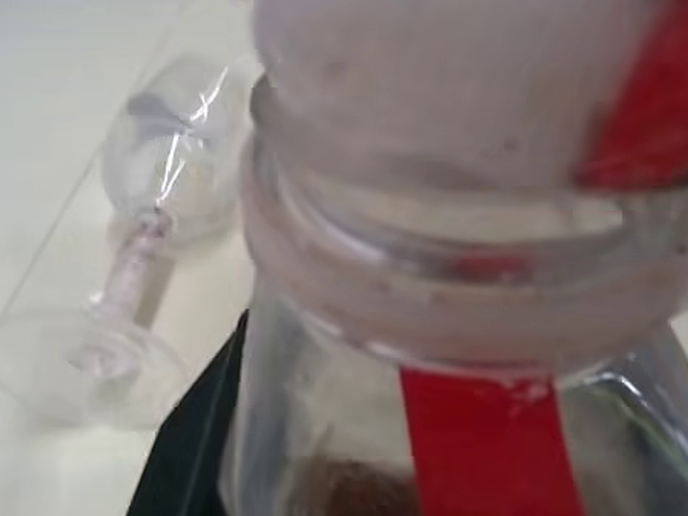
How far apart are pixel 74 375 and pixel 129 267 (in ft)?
0.150

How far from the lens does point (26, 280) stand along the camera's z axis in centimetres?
29.9

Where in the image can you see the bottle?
(467, 449)

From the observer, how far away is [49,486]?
0.223 metres

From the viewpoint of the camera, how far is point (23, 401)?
23.3cm

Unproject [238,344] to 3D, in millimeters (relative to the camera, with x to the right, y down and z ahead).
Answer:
(-13, 10, 74)

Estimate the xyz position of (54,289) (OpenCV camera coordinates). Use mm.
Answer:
(-136, 15, 292)

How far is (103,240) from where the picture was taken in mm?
314

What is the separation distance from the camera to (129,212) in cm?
27.9

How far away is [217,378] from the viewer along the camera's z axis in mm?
75

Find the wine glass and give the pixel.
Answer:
(146,251)

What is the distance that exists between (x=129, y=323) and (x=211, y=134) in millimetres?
119

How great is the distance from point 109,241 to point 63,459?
11.8 centimetres

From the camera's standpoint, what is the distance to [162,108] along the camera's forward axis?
0.288 metres

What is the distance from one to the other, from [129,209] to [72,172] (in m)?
0.101

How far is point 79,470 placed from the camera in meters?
0.226
